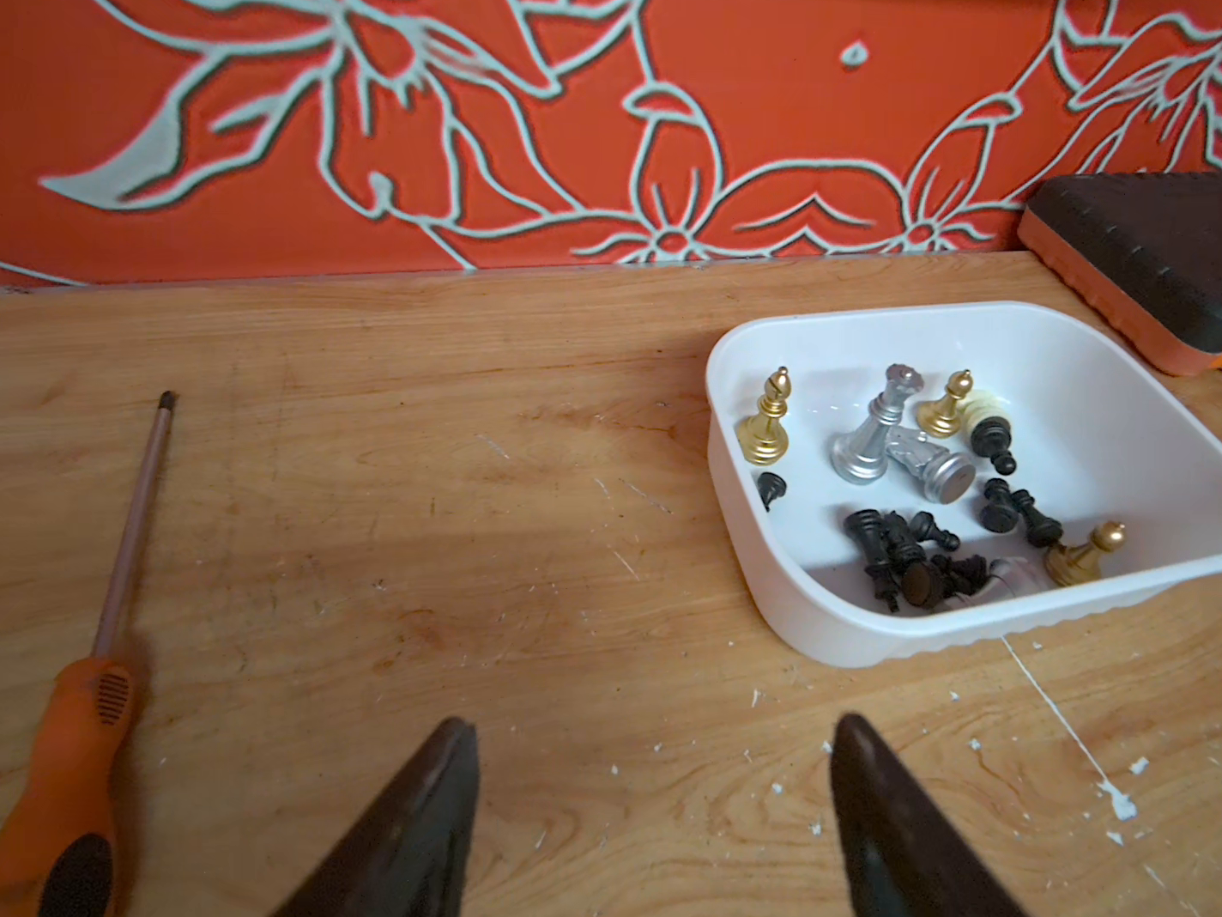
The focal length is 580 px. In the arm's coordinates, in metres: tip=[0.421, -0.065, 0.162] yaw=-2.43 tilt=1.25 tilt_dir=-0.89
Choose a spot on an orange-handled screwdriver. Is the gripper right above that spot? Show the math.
Orange-handled screwdriver: at (75, 720)
Spot straight below the gripper: (611, 892)
Offset right in the image: about -0.184 m
Offset up in the image: about 0.038 m
Image right, in the arm's axes = (cos(yaw), sin(yaw)) = (cos(-2.43), sin(-2.43)) = (-0.757, -0.653)
Image up, in the arm's axes = (-sin(yaw), cos(yaw)) = (0.653, -0.757)
Move = offset right * image right + offset up * image up = -0.184 * (-0.757, -0.653) + 0.038 * (0.653, -0.757) = (0.164, 0.091) m
Goal = tip + move = (0.421, -0.065) + (0.164, 0.091) = (0.585, 0.026) m
Length of the move = sqrt(0.164^2 + 0.091^2) = 0.188 m
Lined up (within 0.02 m)? 0.188 >= 0.02, so no
